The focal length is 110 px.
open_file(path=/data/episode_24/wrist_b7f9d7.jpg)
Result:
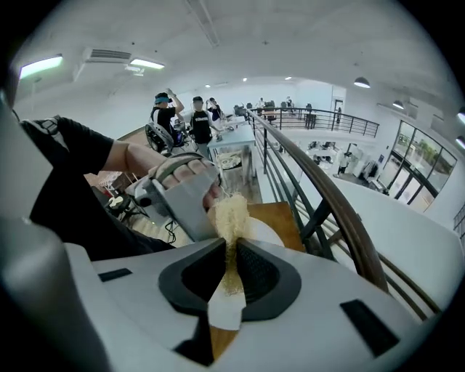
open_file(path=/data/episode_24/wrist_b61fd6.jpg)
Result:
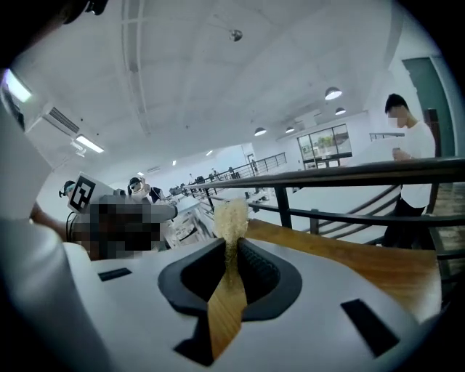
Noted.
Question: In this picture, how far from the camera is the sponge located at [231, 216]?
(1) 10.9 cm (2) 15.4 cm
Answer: 1

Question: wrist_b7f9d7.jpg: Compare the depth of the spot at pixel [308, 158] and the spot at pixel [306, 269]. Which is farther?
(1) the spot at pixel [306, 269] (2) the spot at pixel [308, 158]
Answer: 2

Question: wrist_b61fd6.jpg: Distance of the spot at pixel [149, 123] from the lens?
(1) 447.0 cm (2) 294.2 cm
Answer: 2

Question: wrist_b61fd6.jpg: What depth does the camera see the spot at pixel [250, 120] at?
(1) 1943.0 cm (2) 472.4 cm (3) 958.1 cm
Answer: 2

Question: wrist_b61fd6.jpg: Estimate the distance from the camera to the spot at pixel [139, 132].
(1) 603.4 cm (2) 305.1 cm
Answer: 2

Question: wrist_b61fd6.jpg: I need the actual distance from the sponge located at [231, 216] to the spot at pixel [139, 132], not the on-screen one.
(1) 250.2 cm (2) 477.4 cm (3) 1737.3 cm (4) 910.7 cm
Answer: 2

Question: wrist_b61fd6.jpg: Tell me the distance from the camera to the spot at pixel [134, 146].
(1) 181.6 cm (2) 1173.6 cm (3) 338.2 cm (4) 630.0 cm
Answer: 3

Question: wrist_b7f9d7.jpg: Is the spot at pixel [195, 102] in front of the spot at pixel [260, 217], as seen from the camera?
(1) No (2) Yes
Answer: 1

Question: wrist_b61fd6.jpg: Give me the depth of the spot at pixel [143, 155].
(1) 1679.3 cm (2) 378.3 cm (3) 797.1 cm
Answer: 2

